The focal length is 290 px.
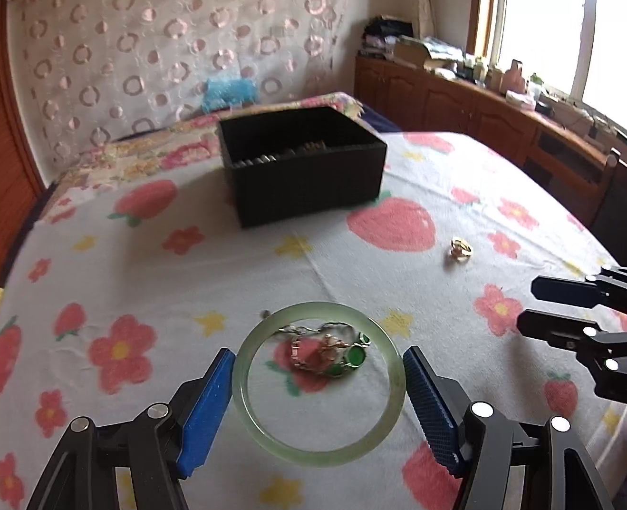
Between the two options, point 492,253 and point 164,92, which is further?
point 164,92

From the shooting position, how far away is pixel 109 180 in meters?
0.86

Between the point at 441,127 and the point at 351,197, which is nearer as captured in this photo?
the point at 351,197

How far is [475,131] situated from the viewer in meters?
1.24

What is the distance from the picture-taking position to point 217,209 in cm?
25.4

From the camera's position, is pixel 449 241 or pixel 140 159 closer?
pixel 449 241

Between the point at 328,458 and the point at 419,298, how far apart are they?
0.12 metres

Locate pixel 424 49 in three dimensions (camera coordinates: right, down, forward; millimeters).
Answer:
(627, -1214, 1303)

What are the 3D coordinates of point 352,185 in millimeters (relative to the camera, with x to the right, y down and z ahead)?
(32, -59, 242)

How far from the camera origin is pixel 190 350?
0.510ft

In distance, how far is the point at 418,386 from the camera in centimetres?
9.3

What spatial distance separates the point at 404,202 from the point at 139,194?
283 mm

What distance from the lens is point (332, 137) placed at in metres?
0.31

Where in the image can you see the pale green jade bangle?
(245,398)

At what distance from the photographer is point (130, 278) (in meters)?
0.20

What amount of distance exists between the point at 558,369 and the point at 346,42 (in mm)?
2362

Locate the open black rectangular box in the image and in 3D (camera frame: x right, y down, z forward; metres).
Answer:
(302, 165), at (-0.008, -0.066, 0.211)

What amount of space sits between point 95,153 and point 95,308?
51.39 inches

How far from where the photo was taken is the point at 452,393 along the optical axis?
77mm
